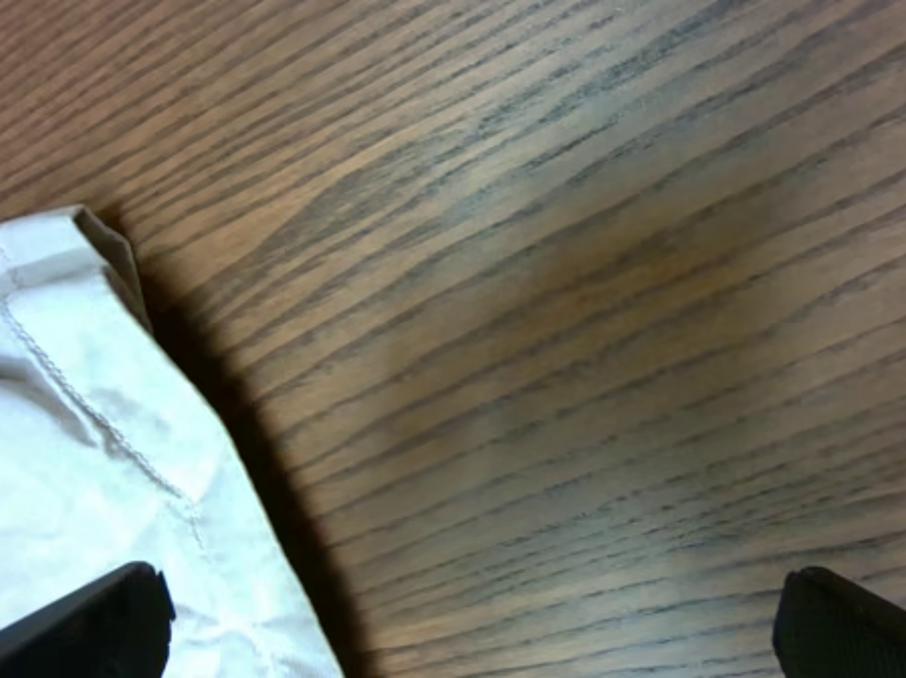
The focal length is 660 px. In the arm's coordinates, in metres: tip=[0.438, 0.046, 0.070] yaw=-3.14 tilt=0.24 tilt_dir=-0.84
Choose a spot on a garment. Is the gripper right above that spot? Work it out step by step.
Garment: at (37, 465)
Going straight down, the gripper lands at: (522, 424)
Gap right in the picture: about -0.143 m
Gap up in the picture: about -0.021 m
Picture right, in the arm's axes = (cos(yaw), sin(yaw)) = (cos(-3.14), sin(-3.14)) = (-1.000, -0.002)
Picture up, in the arm's axes = (-sin(yaw), cos(yaw)) = (0.002, -1.000)
Move = gap right * picture right + gap up * picture up = -0.143 * (-1.000, -0.002) + (-0.021) * (0.002, -1.000) = (0.143, 0.021) m
Goal = tip + move = (0.438, 0.046) + (0.143, 0.021) = (0.581, 0.067) m
Length of the move = sqrt(0.143^2 + 0.021^2) = 0.145 m
Lined up (within 0.02 m)? 0.145 >= 0.02, so no
